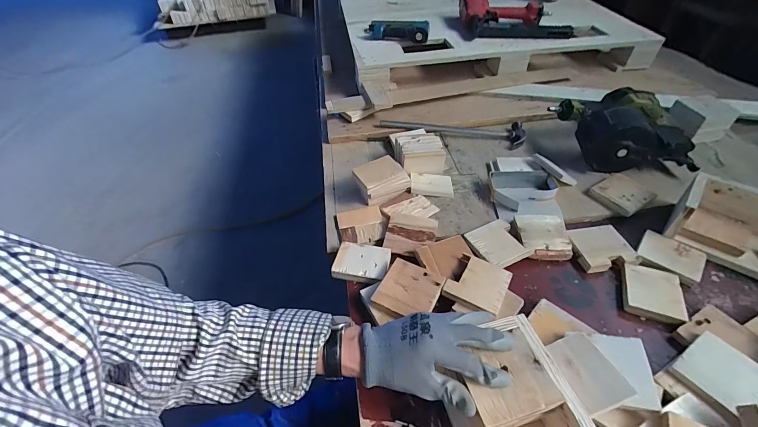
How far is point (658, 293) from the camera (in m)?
0.527
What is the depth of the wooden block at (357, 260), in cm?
59.2
